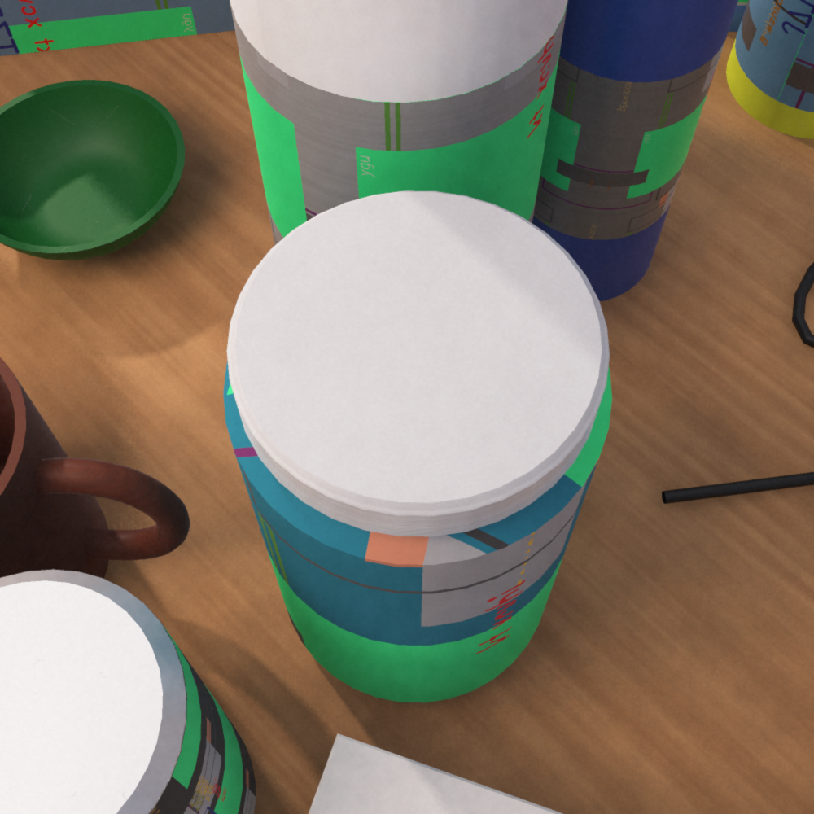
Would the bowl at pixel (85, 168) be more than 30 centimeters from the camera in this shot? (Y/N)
Y
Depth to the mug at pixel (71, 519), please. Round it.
approx. 32 centimeters
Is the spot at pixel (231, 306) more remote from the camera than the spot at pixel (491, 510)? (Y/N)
Y
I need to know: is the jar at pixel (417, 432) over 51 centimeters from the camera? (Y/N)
N
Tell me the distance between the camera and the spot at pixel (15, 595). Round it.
approx. 23 centimeters
